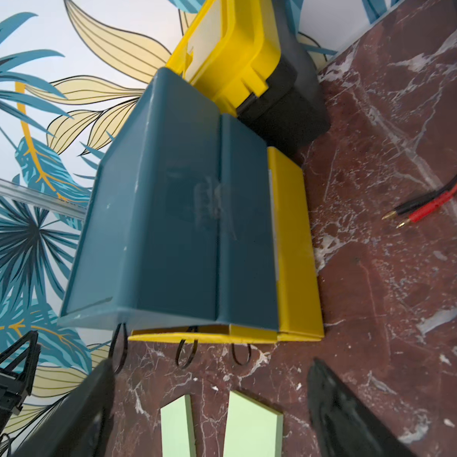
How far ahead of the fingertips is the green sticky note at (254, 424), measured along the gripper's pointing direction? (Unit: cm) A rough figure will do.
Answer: 11
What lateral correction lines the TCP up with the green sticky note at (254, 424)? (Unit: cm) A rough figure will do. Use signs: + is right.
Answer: +5
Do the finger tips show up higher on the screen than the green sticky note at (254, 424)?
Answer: yes
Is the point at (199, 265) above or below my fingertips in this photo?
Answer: above
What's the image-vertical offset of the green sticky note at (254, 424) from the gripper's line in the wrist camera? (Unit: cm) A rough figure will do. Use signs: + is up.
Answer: -24
